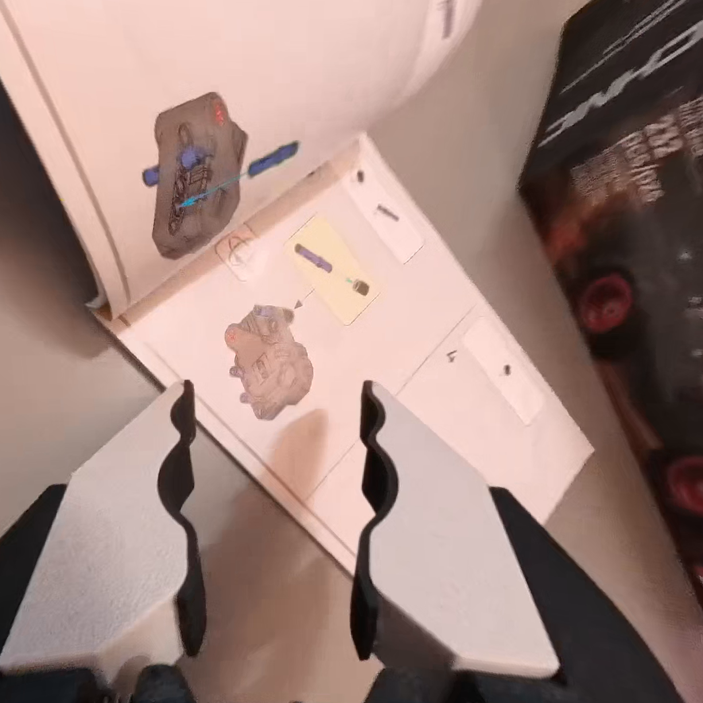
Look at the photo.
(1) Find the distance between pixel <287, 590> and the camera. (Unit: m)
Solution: Approximately 0.161 metres
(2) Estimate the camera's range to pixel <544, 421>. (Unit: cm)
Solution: Approximately 23.2 centimetres
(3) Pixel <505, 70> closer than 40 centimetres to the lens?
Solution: Yes
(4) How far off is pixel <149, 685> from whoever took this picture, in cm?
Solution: Approximately 4.8 centimetres
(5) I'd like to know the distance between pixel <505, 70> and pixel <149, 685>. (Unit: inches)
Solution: Approximately 10.8 inches
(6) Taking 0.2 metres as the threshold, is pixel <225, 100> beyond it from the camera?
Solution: No
